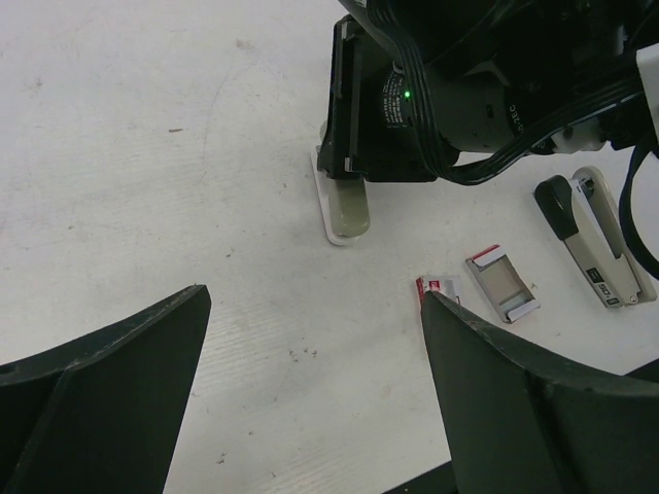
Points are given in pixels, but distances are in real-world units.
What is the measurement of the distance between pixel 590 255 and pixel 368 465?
11.63 inches

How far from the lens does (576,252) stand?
1.352ft

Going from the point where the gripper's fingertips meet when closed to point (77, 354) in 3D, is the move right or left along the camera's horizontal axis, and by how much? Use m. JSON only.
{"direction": "left", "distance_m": 0.048}

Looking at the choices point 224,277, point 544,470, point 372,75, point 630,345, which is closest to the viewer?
point 544,470

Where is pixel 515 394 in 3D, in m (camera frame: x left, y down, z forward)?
(-0.035, 0.027, 0.074)

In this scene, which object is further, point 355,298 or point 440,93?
point 355,298

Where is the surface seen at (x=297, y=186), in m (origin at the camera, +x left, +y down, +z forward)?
(0.028, -0.060, 0.378)

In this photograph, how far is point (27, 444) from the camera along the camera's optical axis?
6.2 cm

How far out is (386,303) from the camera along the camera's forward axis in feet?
1.17

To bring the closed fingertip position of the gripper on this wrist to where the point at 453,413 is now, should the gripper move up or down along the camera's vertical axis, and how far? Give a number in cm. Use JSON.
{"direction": "down", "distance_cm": 2.8}

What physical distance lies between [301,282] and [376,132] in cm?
14.6

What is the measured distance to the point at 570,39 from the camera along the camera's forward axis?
13.8 cm

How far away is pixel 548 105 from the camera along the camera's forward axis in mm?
154

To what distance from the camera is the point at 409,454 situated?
0.32 meters

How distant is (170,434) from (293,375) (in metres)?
0.21

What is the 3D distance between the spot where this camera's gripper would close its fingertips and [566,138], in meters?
0.12

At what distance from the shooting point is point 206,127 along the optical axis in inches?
14.93

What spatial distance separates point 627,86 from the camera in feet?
0.42

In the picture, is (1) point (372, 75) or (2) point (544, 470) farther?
(1) point (372, 75)

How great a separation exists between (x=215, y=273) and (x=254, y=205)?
7.1cm

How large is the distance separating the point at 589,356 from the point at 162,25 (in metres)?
0.54

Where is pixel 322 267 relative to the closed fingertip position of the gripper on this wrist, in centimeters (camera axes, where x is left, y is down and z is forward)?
(-0.1, -0.4, 20.6)

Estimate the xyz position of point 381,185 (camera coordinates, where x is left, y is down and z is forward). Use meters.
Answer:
(-0.053, -0.065, 0.398)

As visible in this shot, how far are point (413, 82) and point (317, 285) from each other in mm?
217

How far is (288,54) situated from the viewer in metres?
0.43

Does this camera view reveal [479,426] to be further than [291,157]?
No

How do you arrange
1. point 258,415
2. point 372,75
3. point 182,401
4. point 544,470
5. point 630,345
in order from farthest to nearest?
point 630,345
point 258,415
point 372,75
point 182,401
point 544,470
